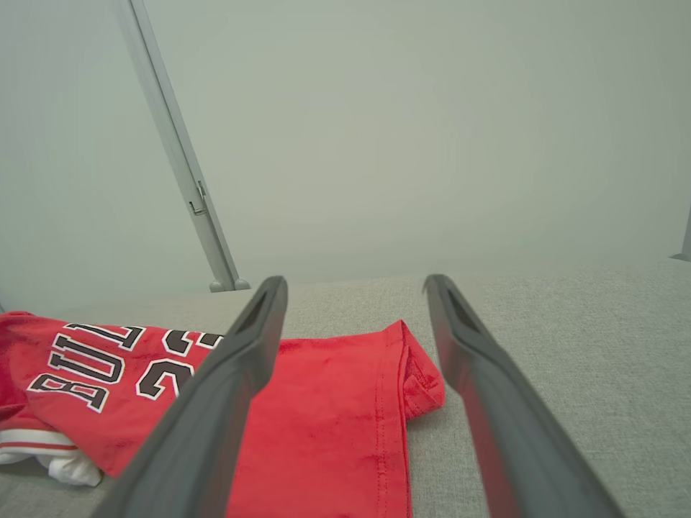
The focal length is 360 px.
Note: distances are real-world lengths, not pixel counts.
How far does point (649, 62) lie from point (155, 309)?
78.7 cm

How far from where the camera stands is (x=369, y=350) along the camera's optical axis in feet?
0.995

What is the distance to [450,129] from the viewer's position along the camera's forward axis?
605 mm

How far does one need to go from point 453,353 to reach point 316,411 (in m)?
0.195

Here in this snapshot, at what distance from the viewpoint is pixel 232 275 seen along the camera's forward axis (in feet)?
2.833

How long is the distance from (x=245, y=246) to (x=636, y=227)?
0.755 meters

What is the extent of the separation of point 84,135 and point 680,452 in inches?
41.07

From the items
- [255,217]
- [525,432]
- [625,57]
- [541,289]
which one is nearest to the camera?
[525,432]

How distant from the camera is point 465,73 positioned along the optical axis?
1.848ft

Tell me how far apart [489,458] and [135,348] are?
31.2 centimetres

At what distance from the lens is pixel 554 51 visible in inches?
20.33

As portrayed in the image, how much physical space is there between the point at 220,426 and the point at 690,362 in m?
0.320

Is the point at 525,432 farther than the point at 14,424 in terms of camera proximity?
No

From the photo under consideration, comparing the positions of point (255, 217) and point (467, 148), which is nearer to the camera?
point (467, 148)

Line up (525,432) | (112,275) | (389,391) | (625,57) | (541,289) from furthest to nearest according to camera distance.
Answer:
(112,275) > (625,57) > (541,289) > (389,391) > (525,432)

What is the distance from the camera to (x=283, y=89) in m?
0.653

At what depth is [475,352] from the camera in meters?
0.079

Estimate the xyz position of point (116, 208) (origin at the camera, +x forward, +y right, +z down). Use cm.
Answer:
(84.2, -54.6, -12.0)

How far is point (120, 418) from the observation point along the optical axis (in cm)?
24.7

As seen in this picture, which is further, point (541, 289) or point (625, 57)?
point (625, 57)

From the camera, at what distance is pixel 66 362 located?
11.07 inches

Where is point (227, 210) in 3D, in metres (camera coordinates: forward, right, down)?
(0.788, -0.260, -0.108)

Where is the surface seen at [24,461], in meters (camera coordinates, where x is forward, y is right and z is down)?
(0.283, -0.267, 0.169)
